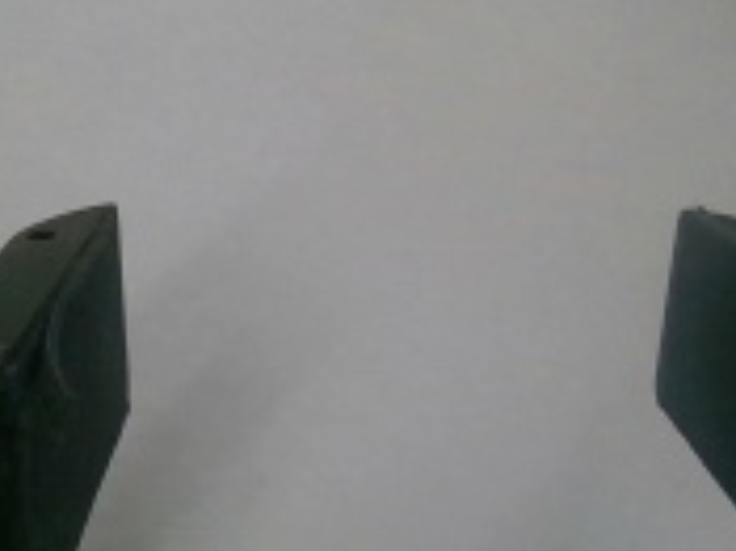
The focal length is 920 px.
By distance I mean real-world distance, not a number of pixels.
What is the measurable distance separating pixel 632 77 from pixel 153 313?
146 millimetres

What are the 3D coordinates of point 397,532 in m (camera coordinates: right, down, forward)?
(0.005, 0.043, 0.155)

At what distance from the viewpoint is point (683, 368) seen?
111 mm

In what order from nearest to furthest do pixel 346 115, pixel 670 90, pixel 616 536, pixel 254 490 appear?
1. pixel 254 490
2. pixel 616 536
3. pixel 346 115
4. pixel 670 90

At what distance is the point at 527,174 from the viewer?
0.682 ft

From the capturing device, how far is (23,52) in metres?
0.170

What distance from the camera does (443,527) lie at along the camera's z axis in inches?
6.24

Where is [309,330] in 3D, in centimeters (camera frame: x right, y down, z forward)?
(-1.1, 1.0, 16.6)

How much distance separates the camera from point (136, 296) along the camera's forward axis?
0.512 feet

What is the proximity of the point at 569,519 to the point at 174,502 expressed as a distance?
73mm

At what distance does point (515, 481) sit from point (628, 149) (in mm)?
96

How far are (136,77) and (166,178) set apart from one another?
0.024m

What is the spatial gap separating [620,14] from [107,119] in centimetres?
14.8

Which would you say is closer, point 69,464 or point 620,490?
point 69,464

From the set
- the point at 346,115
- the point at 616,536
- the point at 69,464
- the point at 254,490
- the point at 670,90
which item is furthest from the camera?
the point at 670,90

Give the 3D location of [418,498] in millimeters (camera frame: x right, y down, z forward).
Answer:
(8, 38, 159)

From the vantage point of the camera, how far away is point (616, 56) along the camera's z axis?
241mm

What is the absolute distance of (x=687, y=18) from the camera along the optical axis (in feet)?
0.861

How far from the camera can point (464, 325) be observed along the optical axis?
0.181 metres

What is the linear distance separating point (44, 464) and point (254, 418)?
80mm

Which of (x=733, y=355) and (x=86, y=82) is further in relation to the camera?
(x=86, y=82)

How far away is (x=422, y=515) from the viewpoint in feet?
0.519
